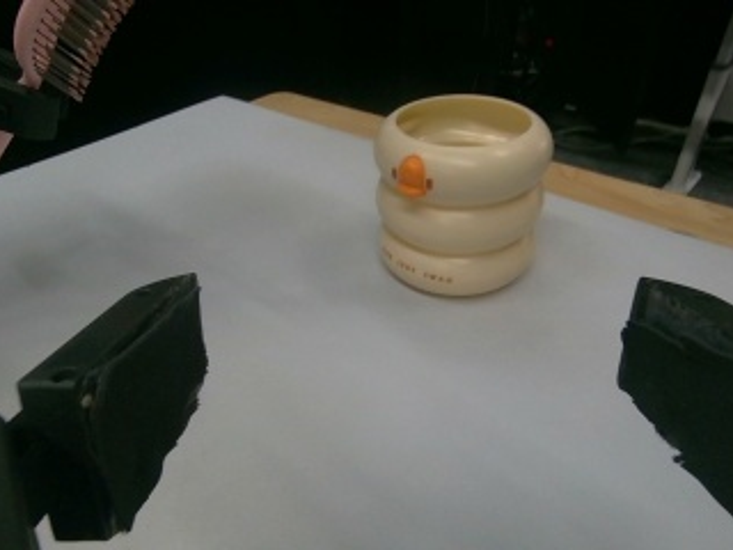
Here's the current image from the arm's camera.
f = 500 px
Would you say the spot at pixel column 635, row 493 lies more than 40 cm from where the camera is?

no

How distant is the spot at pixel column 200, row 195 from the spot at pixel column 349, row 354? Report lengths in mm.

roughly 237 mm

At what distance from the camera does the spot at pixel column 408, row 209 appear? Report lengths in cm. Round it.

roughly 28 cm

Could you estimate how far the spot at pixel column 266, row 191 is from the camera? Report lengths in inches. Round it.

roughly 17 in

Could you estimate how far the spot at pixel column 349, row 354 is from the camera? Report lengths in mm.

roughly 282 mm

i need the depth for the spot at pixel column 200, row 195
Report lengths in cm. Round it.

roughly 44 cm

